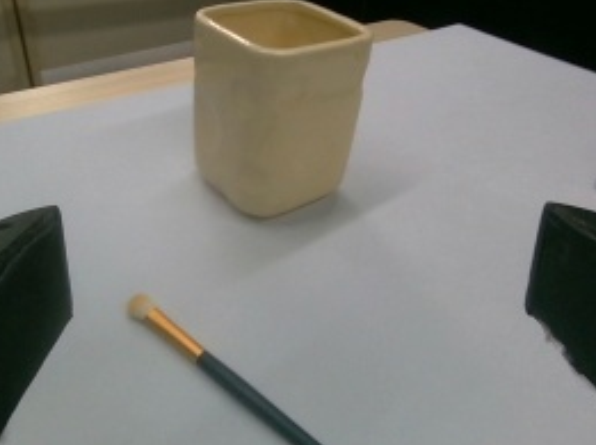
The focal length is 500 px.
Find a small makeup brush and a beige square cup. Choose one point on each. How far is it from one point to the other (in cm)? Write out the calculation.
Small makeup brush: pixel (142, 309), depth: about 24.0 cm
Beige square cup: pixel (284, 147), depth: about 26.8 cm
Offset in the image plane: about 10.8 cm
Depth offset = 26.8 - 24.0 = 2.8 cm
Straight-line distance = sqrt(offset in the image plane^2 + depth offset^2) = sqrt(10.8^2 + 2.8^2) = 11.2 cm
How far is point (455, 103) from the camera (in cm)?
46.4
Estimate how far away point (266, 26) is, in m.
0.32
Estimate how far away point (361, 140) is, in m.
0.40
